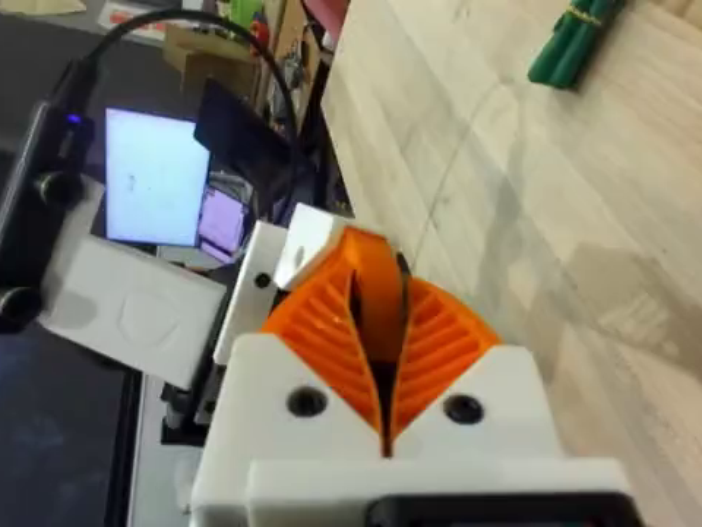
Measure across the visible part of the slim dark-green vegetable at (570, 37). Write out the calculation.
Physical size ≈ 2.9 cm
Edges: (552, 27), (596, 52)
Size in the image = √((596 - 552)² + (52 - 27)²) = 51 px
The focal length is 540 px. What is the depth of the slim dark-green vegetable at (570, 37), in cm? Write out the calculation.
Depth = focal length · physical size / size in the image = 540 · 2.9 / 51 = 30.7 cm
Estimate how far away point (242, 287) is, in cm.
23.9
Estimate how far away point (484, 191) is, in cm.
41.1
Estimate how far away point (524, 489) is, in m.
0.105
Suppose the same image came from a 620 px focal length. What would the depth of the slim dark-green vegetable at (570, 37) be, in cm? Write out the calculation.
Depth = focal length · physical size / size in the image = 620 · 2.9 / 51 = 35.3 cm
